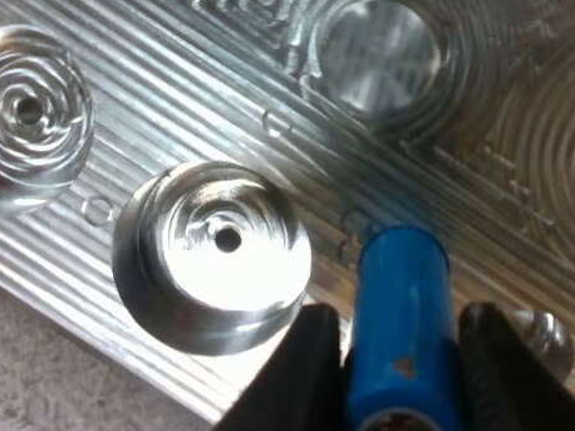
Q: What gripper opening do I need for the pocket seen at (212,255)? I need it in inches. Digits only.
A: 1.6
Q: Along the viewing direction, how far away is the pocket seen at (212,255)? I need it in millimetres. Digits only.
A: 160
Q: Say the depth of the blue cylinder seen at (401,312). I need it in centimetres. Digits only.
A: 11.5
